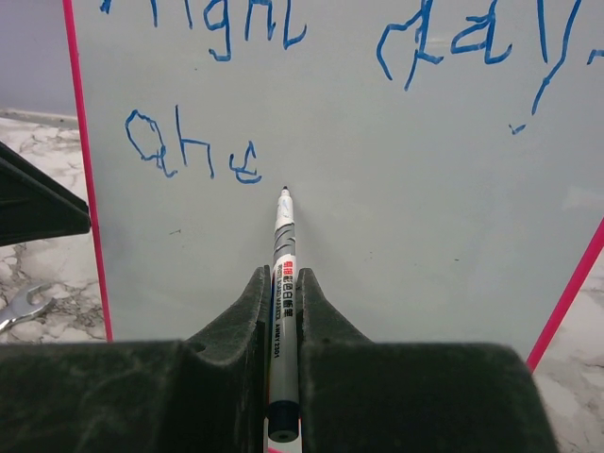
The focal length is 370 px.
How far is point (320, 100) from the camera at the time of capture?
0.606 ft

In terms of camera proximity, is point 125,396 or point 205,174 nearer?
point 125,396

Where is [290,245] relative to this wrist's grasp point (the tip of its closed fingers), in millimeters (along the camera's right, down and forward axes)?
(-1, -12, 11)

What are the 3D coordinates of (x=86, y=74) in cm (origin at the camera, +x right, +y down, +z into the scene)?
(-13.1, -9.3, 21.9)

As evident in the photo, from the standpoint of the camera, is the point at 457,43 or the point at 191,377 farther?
the point at 457,43

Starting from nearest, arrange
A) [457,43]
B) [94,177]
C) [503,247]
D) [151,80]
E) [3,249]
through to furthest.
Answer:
1. [457,43]
2. [503,247]
3. [151,80]
4. [94,177]
5. [3,249]

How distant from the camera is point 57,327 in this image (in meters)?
0.395

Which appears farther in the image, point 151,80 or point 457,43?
point 151,80

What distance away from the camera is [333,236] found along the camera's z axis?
21.2cm

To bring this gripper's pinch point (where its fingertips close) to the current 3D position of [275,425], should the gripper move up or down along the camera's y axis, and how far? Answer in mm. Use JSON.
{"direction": "down", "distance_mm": 25}

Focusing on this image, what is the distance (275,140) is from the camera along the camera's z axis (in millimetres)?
200

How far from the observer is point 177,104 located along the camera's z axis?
209 millimetres

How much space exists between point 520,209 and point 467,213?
24 millimetres

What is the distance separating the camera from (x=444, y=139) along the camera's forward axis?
174mm

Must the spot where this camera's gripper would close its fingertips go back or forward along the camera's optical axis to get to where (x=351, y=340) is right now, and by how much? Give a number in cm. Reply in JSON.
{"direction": "back", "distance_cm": 6.8}

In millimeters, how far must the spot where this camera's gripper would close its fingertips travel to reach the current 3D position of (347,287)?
81

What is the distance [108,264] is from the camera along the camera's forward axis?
27.8 cm

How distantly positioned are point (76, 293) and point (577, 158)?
476mm

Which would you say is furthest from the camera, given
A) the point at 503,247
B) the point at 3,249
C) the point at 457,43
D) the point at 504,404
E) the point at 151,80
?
the point at 3,249

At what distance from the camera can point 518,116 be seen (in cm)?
16.2

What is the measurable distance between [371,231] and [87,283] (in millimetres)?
377

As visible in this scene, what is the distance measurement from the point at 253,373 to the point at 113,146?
207 mm

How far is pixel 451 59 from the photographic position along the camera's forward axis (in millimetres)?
161

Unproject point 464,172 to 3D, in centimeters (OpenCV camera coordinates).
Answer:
(7.7, -2.8, 17.7)

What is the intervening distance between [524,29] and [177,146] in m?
0.183

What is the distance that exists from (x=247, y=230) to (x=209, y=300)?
6.8 centimetres

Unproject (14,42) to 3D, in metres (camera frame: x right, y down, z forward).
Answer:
(-0.457, -0.293, 0.575)
